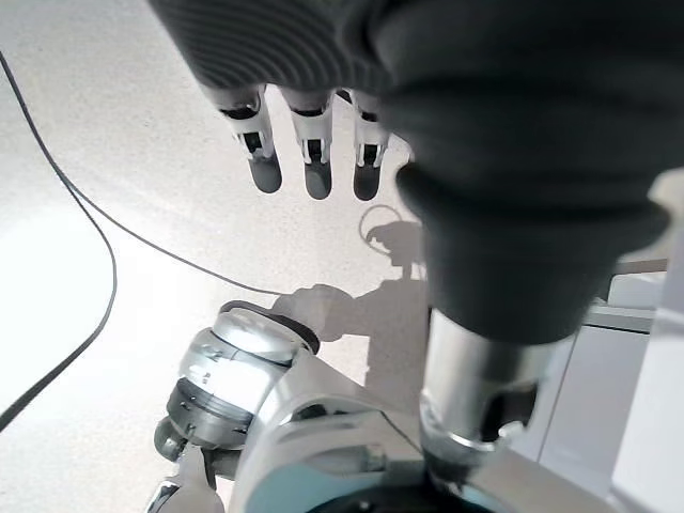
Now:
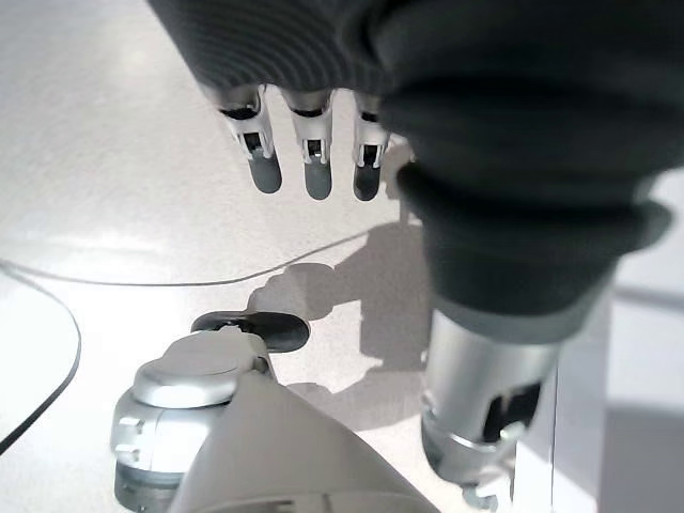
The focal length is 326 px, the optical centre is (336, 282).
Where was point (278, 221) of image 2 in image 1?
[322, 243]
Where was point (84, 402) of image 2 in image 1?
[98, 344]
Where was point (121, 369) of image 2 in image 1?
[142, 325]
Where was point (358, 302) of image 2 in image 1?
[366, 339]
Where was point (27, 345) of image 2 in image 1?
[70, 275]
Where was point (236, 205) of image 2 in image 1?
[293, 217]
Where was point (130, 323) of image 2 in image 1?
[167, 287]
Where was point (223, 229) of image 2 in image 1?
[275, 233]
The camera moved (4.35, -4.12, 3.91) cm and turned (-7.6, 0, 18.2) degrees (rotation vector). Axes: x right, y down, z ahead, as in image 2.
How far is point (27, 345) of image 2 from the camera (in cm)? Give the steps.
In image 1: (70, 275)
Lens distortion: small
With the camera's turn undone = (70, 275) rotated by (7.6, 0, -18.2) degrees = (76, 316)
Parallax in x = 76 - 27 = 49 px
Pixels from centre = 76 - 336 = -260 px
Depth = (focal length * move right - pixels from centre * move ahead) / parallax = (326 * 4.35 - (-260) * 3.91) / 49 = (1418.1 - (-1016.6)) / 49 = 2434.7 / 49 = 49.7 cm
